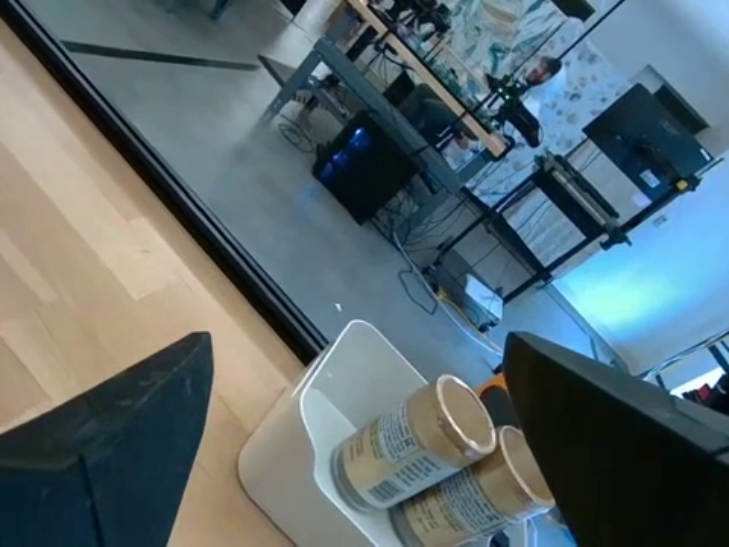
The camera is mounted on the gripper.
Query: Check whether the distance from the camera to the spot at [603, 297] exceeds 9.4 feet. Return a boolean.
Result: True
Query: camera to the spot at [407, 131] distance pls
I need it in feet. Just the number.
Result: 9.1
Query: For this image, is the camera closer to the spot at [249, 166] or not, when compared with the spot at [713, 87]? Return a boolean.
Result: True
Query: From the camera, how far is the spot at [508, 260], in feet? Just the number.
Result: 12.1
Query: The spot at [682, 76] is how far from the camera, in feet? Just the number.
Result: 12.6
